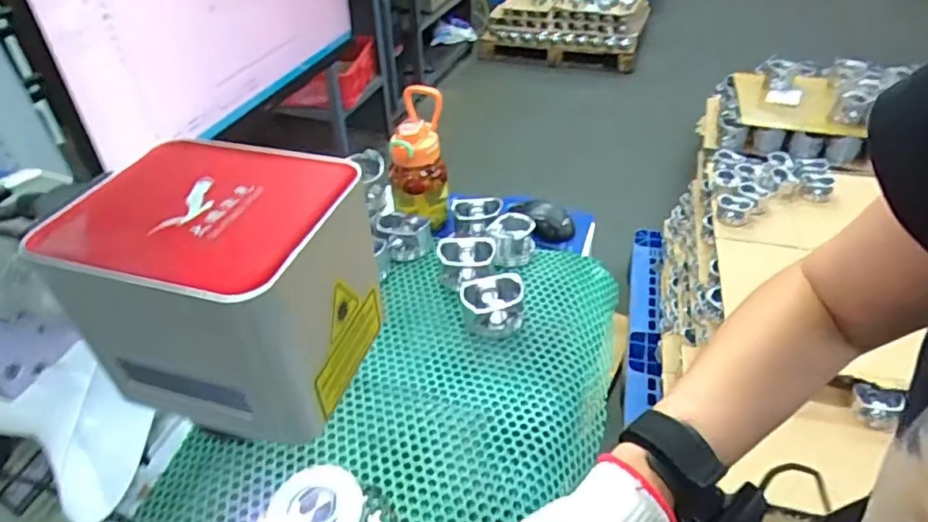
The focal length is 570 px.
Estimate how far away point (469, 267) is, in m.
0.74
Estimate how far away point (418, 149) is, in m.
0.81
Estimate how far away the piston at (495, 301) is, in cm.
69.5
